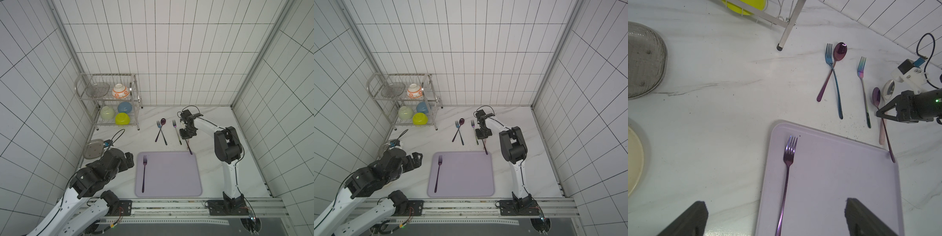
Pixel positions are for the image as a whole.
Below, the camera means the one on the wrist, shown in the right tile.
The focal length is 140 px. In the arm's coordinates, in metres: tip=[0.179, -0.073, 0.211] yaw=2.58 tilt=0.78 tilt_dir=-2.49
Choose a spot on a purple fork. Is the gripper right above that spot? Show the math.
Purple fork: at (787, 180)
Where the gripper would land: (733, 177)
Error right in the image ≈ 0.111 m
Error up in the image ≈ -0.007 m
Image right, in the arm's axes = (cos(yaw), sin(yaw)) = (cos(2.58), sin(2.58)) = (-0.846, 0.533)
Image up, in the arm's axes = (-sin(yaw), cos(yaw)) = (-0.533, -0.846)
Move = error right × image right + error up × image up = 0.111 × (-0.846, 0.533) + (-0.007) × (-0.533, -0.846) = (-0.090, 0.065) m
Target = tip + move = (0.179, -0.073) + (-0.090, 0.065) = (0.089, -0.008) m
Length of the move = √((-0.090)² + 0.065²) = 0.111 m
Lined up (within 0.02 m)? 0.111 ≥ 0.02, so no
